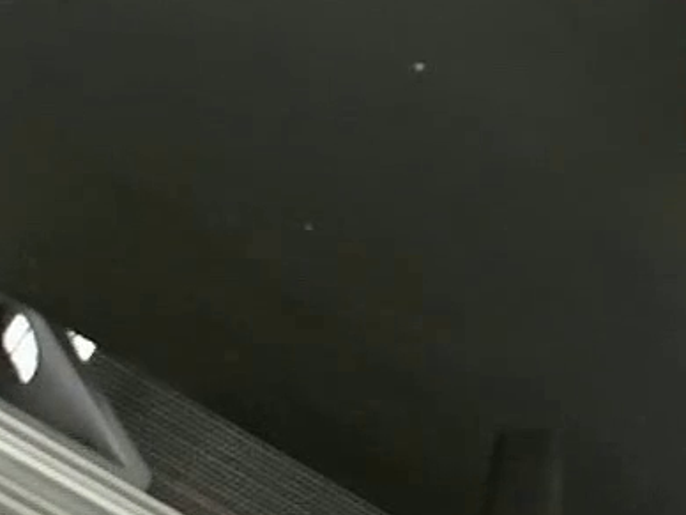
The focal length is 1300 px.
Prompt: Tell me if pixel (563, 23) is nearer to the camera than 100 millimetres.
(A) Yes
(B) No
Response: B

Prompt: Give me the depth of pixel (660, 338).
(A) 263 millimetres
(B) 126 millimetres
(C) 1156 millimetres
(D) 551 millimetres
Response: A

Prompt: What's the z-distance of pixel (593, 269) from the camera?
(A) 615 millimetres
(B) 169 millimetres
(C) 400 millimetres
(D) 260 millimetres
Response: D

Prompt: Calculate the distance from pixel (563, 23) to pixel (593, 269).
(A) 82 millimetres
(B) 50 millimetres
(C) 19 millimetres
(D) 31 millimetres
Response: B

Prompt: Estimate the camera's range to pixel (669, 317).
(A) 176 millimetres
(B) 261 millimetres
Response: B

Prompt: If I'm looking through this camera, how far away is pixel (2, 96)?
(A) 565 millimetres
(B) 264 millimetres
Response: B

